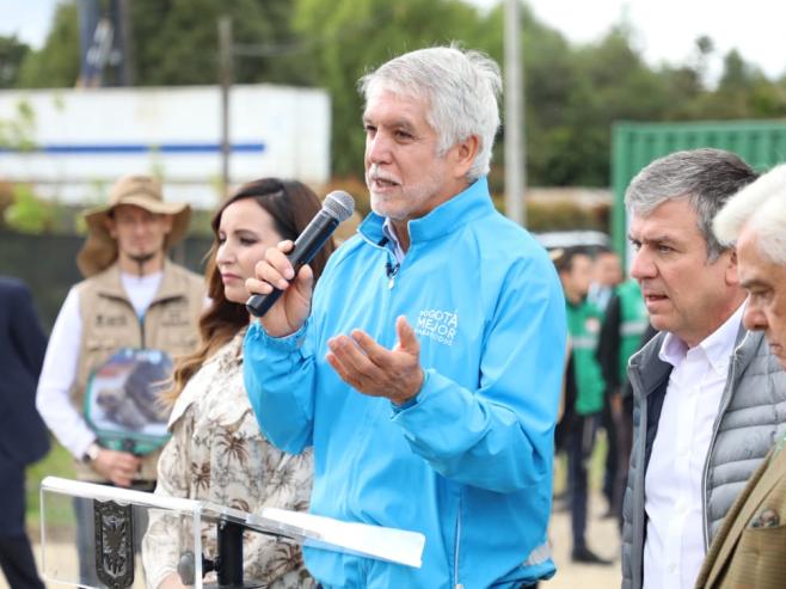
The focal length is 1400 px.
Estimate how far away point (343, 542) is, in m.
2.820
